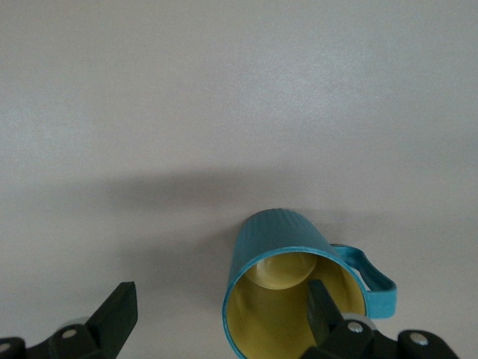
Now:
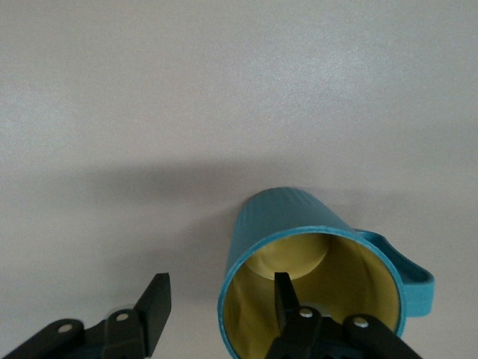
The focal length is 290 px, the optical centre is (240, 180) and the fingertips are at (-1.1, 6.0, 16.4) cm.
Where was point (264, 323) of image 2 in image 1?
[261, 326]
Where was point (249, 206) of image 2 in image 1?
[248, 226]
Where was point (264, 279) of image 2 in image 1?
[262, 288]
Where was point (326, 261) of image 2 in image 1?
[314, 272]
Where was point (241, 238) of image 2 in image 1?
[241, 251]
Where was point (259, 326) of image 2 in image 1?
[257, 328]
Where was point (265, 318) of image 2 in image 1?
[262, 321]
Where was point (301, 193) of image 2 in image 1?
[292, 215]
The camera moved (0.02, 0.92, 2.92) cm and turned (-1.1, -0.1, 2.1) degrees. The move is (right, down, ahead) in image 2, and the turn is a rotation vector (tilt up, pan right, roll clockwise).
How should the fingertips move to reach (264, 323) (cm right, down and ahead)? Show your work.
In image 1: (261, 326)
Lens distortion: small
Without the rotation = (261, 326) rotated by (1.1, 0.1, -2.1) degrees = (266, 318)
Disparity in y = 318 - 323 = -5 px, too small to triangulate
Depth by eye ≈ 16.5 cm
Right of the camera = (x - centre x) * depth / focal length = (264 - 240) * 16.5 / 290 = 1.4 cm
Down from the camera = (y - centre y) * depth / focal length = (323 - 180) * 16.5 / 290 = 8.1 cm
From the fingertips = (right, down, depth) - fingertips = (1.4, 8.1, 16.5) - (-1.1, 6.0, 16.4) = (2.5, 2.1, 0.1) cm
Between the fingers? no
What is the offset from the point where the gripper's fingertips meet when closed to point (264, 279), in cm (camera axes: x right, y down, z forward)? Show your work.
In image 1: (262, 288)
Lens distortion: small
Without the rotation = (262, 288) rotated by (1.1, 0.1, -2.1) degrees = (266, 281)
Disparity in x = 266 - 264 = 2 px, too small to triangulate
Depth by eye ≈ 21.3 cm
Right of the camera = (x - centre x) * depth / focal length = (264 - 240) * 21.3 / 290 = 1.8 cm
Down from the camera = (y - centre y) * depth / focal length = (279 - 180) * 21.3 / 290 = 7.3 cm
From the fingertips = (right, down, depth) - fingertips = (1.8, 7.3, 21.3) - (-1.1, 6.0, 16.4) = (2.9, 1.3, 4.9) cm
Between the fingers? no
